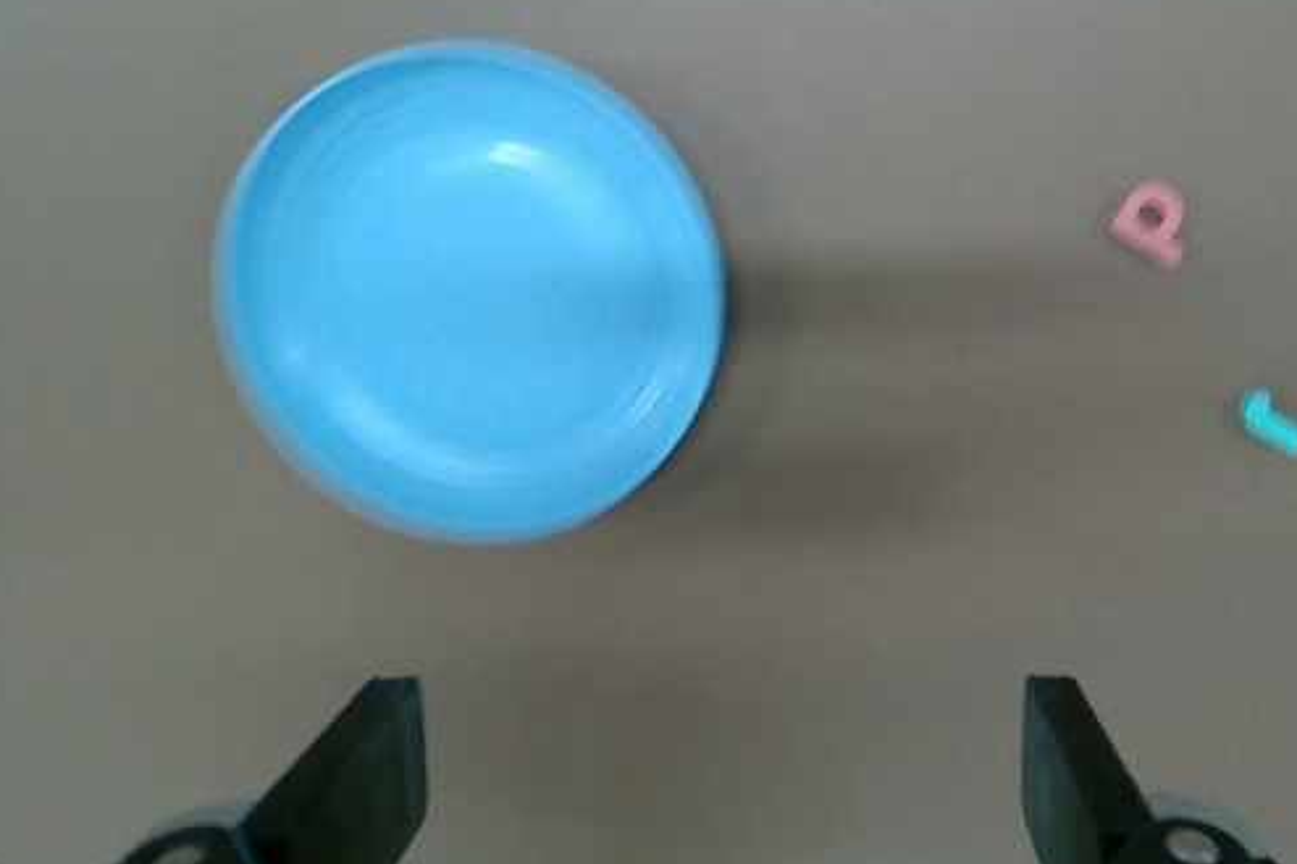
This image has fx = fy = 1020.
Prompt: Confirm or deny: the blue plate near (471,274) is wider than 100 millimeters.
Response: Yes.

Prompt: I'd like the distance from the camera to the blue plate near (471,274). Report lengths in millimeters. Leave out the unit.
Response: 418

